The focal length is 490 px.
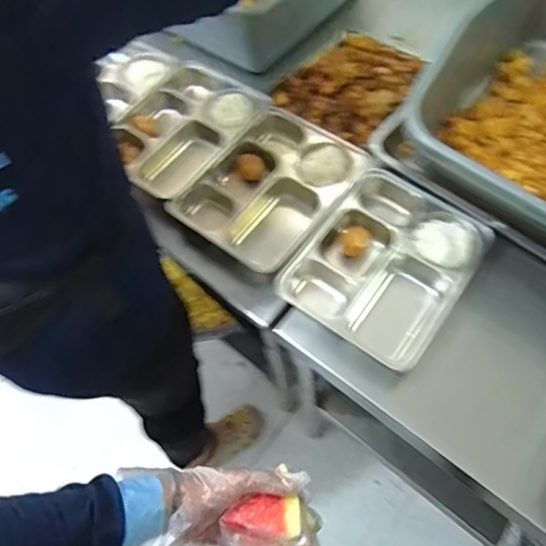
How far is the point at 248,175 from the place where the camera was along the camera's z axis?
34.20 inches

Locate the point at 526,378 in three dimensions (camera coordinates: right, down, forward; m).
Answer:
(0.362, 0.151, 0.697)

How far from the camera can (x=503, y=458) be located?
26.86 inches

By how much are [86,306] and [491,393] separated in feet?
1.908

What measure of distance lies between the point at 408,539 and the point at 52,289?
1141mm

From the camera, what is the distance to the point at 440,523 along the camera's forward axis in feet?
4.152

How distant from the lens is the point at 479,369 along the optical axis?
28.55 inches

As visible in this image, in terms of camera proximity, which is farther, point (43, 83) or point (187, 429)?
point (187, 429)

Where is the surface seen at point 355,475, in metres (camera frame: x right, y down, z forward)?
(0.239, 0.584, 1.409)

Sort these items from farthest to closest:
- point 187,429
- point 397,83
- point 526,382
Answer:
point 187,429 > point 397,83 > point 526,382

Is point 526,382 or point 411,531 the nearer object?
point 526,382

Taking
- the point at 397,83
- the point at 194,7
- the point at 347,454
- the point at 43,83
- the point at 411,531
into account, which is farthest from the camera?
the point at 347,454

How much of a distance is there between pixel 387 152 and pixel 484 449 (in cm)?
49.1

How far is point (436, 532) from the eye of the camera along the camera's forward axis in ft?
4.130

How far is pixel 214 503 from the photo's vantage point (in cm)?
48.7

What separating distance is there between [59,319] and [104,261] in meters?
0.093

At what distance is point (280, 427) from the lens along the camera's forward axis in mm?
1474

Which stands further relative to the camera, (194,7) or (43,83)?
(194,7)

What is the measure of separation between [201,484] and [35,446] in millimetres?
1738

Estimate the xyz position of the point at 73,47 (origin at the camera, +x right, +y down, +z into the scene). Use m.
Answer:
(-0.182, -0.206, 0.446)

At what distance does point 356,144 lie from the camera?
2.884 ft

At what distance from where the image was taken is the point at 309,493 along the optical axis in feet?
4.541

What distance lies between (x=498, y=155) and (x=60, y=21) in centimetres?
65.8
